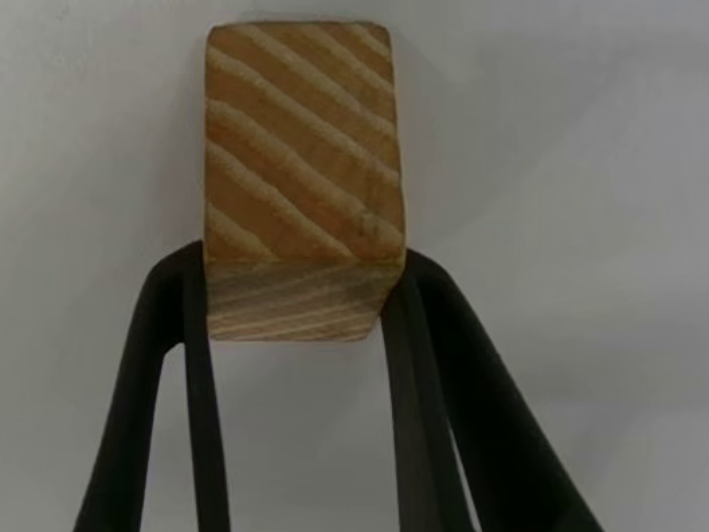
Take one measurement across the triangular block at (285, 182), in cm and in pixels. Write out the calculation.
Physical size ≈ 2.4 cm
Edge pixels: (204, 182), (402, 182)
Apparent size = 402 − 204 = 198 px
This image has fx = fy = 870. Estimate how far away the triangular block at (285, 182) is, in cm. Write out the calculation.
Distance = focal length × physical size / apparent size = 870 × 2.4 / 198 = 10.5 cm
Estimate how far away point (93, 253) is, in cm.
14.1
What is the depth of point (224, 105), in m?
0.109
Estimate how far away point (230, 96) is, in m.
0.109
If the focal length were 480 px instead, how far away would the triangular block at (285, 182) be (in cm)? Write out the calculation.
Distance = focal length × physical size / apparent size = 480 × 2.4 / 198 = 5.8 cm
